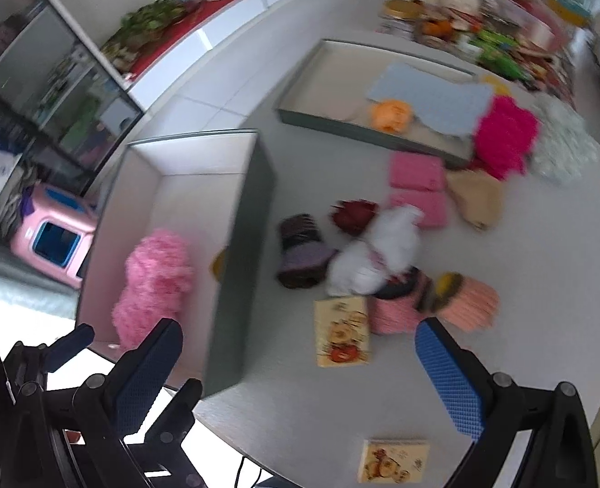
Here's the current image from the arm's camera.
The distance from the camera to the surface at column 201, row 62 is 135 centimetres.
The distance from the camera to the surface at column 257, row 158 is 30 centimetres.
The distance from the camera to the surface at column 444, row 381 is 8 centimetres.
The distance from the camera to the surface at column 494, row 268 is 29 centimetres.
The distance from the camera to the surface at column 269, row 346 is 31 centimetres.
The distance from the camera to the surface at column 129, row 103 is 115 centimetres.
